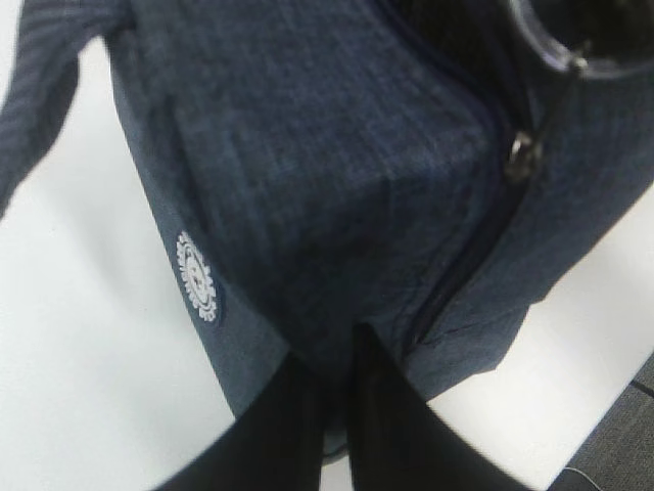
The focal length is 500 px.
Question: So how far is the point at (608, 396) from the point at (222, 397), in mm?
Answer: Roughly 199 millimetres in a straight line.

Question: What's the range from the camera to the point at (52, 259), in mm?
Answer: About 277 millimetres from the camera.

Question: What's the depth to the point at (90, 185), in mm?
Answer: That's 297 millimetres.

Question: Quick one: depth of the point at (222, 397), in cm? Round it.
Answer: I'd say 25 centimetres.

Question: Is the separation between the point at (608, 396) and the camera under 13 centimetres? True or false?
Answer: False

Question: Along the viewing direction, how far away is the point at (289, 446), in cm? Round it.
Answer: 7 centimetres from the camera.

